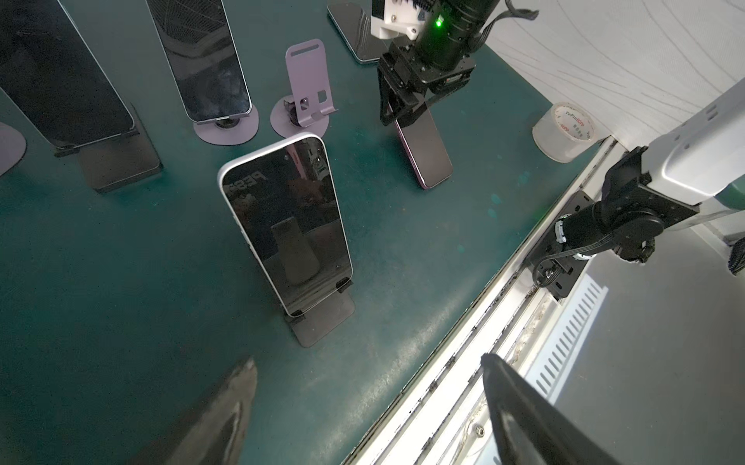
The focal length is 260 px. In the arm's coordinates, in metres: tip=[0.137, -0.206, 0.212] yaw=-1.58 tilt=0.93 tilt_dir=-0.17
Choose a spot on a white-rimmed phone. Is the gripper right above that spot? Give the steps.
White-rimmed phone: pixel (275, 183)
Where the gripper would land: (322, 363)
Gap right in the image ~ -0.050 m
Gap up in the image ~ 0.102 m
Image right, in the arm's axes = (cos(yaw), sin(yaw)) = (cos(-1.58), sin(-1.58)) = (-0.009, -1.000)
Image up, in the arm's axes = (-sin(yaw), cos(yaw)) = (1.000, -0.009)
Move = gap right * image right + gap up * image up = -0.050 * (-0.009, -1.000) + 0.102 * (1.000, -0.009) = (0.102, 0.049) m
Goal = tip + move = (0.137, -0.206) + (0.102, 0.049) = (0.239, -0.157) m
Length of the move = sqrt(0.102**2 + 0.049**2) = 0.113 m
Lined up (within 0.02 m)? 0.113 >= 0.02, so no
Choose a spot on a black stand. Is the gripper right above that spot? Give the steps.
Black stand: pixel (120, 160)
Where the gripper would land: (322, 363)
Gap right in the image ~ -0.249 m
Gap up in the image ~ 0.200 m
Image right, in the arm's axes = (cos(yaw), sin(yaw)) = (cos(-1.58), sin(-1.58)) = (-0.009, -1.000)
Image up, in the arm's axes = (-sin(yaw), cos(yaw)) = (1.000, -0.009)
Move = gap right * image right + gap up * image up = -0.249 * (-0.009, -1.000) + 0.200 * (1.000, -0.009) = (0.202, 0.247) m
Goal = tip + move = (0.137, -0.206) + (0.202, 0.247) = (0.339, 0.041) m
Length of the move = sqrt(0.202**2 + 0.247**2) = 0.319 m
Lined up (within 0.02 m)? 0.319 >= 0.02, so no
